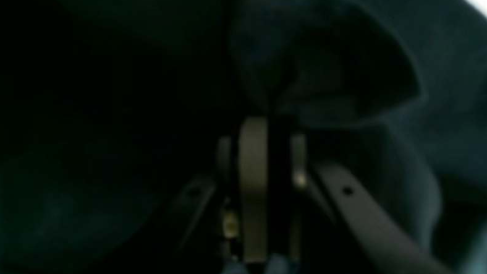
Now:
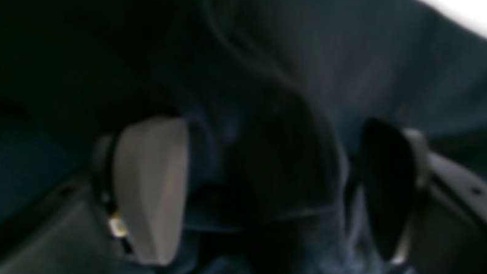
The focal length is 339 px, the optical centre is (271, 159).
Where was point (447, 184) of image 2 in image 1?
on the gripper
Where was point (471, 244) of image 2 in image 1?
on the gripper
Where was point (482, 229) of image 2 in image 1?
on the gripper
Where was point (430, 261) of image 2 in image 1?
on the gripper
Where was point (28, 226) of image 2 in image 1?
on the gripper
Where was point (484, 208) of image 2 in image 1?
on the gripper
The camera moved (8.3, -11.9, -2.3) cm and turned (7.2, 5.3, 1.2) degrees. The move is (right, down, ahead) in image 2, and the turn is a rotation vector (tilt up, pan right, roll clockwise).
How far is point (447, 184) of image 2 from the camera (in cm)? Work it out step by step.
Match in image 1: it moves with the camera, so can't triangulate
Depth ≈ 7.4 cm
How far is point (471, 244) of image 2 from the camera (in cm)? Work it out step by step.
Match in image 1: it moves with the camera, so can't triangulate
Depth ≈ 6.6 cm
